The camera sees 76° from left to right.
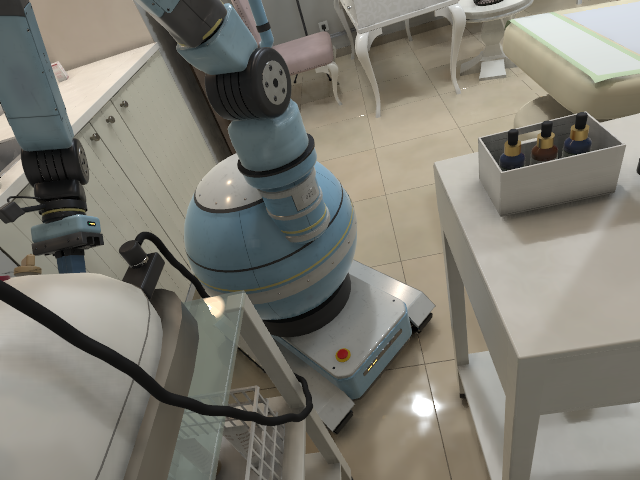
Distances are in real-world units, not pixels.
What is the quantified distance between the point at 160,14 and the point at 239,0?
2.383 metres

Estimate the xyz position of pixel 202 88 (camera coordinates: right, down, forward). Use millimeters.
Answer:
(-643, -830, 2227)

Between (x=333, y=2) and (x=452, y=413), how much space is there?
3.613 metres

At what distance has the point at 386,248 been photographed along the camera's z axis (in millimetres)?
1821

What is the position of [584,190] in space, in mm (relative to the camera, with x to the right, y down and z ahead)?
(357, -67, 548)

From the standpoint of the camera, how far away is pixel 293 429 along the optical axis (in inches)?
31.36

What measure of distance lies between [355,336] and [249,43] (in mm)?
875

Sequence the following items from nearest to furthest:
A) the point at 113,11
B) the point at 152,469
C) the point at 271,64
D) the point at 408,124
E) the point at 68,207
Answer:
the point at 152,469 → the point at 68,207 → the point at 271,64 → the point at 113,11 → the point at 408,124

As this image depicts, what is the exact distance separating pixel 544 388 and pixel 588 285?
127mm

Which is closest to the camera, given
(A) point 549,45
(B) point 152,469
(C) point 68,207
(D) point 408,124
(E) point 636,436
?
(B) point 152,469

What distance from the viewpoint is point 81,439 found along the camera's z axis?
0.359 m

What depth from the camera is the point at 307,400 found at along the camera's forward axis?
743mm

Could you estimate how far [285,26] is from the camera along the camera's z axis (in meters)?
3.780

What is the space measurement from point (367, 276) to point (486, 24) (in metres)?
2.131

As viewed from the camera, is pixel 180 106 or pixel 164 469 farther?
pixel 180 106

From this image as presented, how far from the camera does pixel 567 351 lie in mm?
413

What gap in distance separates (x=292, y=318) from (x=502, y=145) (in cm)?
86.0

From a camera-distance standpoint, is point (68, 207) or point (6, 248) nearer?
point (68, 207)

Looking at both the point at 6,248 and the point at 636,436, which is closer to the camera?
the point at 636,436

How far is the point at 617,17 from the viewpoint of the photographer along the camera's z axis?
1384 millimetres

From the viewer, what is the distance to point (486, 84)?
2.712m

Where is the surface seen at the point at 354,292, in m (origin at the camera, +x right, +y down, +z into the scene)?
(0.119, 0.181, 1.403)

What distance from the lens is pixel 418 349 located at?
141.0 centimetres
